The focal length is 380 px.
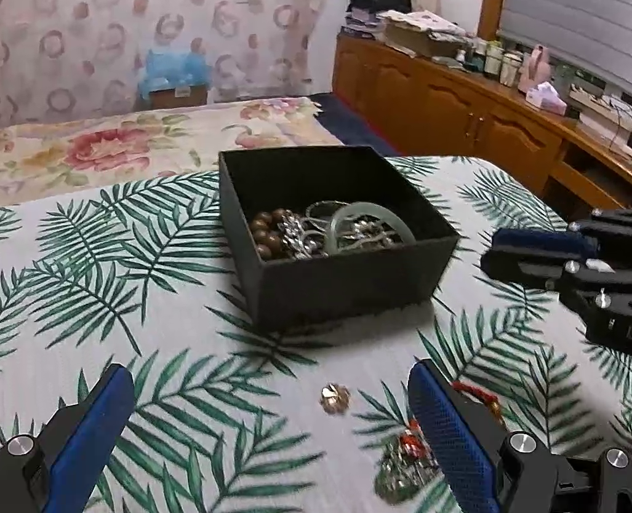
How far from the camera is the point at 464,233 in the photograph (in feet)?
1.10

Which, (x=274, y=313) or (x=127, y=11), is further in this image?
(x=127, y=11)

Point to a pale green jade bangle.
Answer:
(365, 220)

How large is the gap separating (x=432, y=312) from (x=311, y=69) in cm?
222.5

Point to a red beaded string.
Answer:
(476, 392)

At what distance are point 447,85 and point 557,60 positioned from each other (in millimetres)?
625

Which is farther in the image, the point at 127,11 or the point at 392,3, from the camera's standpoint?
the point at 392,3

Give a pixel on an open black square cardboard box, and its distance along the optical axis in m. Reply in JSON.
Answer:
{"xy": [337, 238], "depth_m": 0.249}

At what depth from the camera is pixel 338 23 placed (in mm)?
2016

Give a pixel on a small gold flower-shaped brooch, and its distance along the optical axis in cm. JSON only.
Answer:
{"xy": [335, 397], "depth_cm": 18.8}

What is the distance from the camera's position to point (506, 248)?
0.17m

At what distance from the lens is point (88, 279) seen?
0.23 meters

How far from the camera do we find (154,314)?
0.21 meters

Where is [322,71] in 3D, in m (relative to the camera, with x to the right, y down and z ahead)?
(0.066, -1.155, 2.176)

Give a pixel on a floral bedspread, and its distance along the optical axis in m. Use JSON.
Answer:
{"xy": [125, 147], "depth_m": 1.001}

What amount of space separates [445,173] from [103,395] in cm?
42.4

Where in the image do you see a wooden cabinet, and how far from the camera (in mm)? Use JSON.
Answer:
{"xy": [457, 109], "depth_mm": 1465}

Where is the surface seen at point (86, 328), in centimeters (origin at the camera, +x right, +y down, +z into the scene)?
(-13.8, 4.4, 19.6)

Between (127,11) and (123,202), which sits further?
(127,11)

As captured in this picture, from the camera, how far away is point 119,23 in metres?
1.47

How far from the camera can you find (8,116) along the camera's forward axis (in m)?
1.41

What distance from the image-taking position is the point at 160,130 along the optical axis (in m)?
1.11

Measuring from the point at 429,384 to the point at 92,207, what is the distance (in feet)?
0.99
